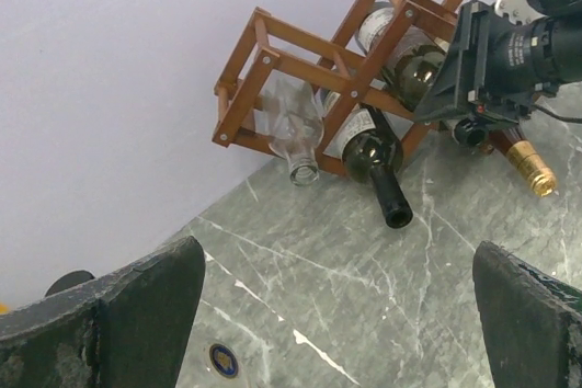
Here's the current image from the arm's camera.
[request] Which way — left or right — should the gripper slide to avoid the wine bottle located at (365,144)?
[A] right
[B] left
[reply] [B] left
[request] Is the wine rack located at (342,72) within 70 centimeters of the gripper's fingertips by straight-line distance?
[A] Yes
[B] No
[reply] [A] Yes
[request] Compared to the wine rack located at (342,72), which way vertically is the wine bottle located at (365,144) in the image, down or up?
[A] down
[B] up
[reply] [A] down
